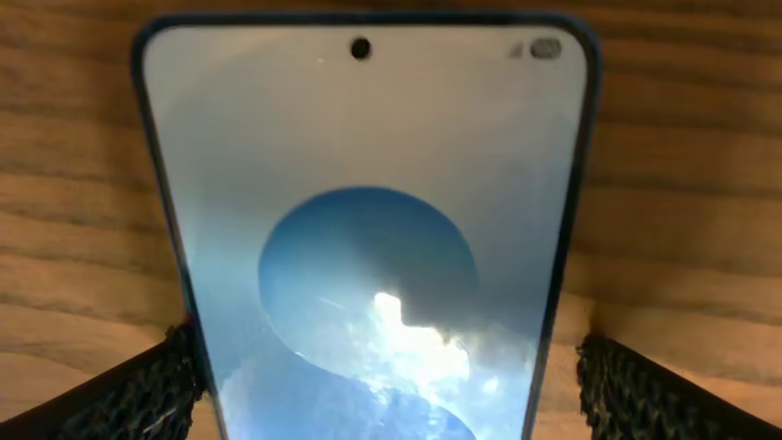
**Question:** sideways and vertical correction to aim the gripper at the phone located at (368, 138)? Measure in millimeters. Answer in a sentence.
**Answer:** Translate 3 mm left and 55 mm up.

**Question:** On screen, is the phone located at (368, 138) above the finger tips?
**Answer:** Yes.

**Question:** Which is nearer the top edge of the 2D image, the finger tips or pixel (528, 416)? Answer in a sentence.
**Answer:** The finger tips are nearer the top of the 2D image than pixel (528, 416).

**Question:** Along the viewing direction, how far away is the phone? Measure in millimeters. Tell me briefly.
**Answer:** Roughly 68 mm from the viewpoint.

